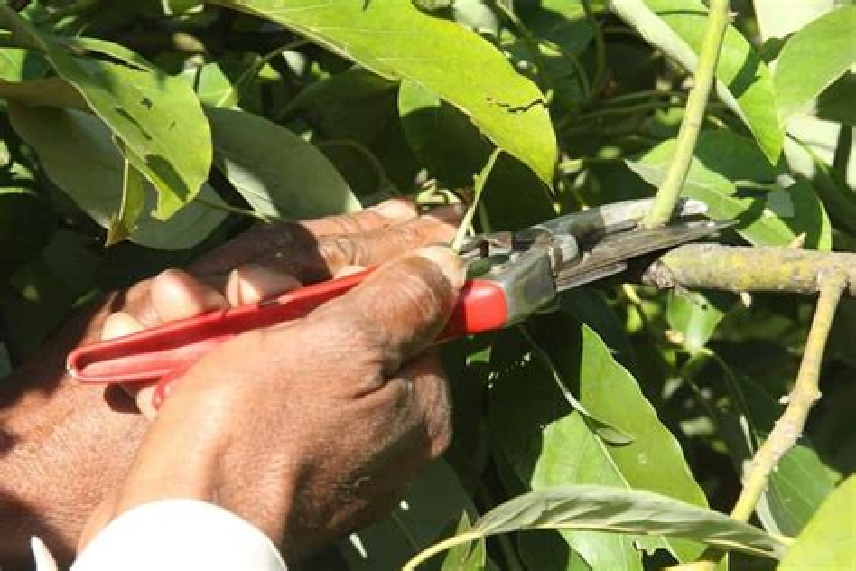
> How far into the scene is the red shear handle at (237, 320), counting from the camera?
About 91.4 centimetres
> How long is the red shear handle at (237, 320), measured along its longest visible side?
About 13.4 centimetres
> Find the depth of the pruning shears.
About 91.7 centimetres
> Report the longest visible dimension of the pruning shears.
About 20.7 centimetres
